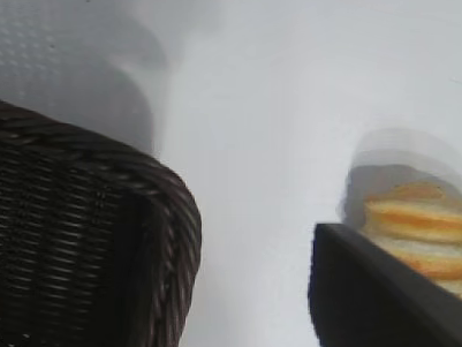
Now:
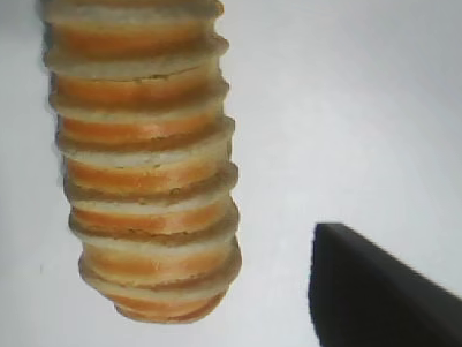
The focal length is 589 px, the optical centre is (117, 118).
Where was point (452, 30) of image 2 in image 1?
out of view
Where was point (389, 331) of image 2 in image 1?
on the gripper
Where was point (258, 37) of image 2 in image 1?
out of view
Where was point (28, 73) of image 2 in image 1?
hidden
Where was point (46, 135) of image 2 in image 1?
hidden
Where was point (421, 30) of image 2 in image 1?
out of view
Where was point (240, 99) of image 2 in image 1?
out of view
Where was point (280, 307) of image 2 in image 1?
out of view
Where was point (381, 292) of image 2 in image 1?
on the gripper
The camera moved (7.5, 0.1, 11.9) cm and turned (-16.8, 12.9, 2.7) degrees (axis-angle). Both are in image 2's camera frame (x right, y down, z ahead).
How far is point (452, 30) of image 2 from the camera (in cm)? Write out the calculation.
Same point in image 1: out of view, so can't triangulate
Estimated depth: about 21.4 cm
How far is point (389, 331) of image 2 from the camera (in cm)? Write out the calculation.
Same point in image 1: it moves with the camera, so can't triangulate
Estimated depth: about 9.1 cm
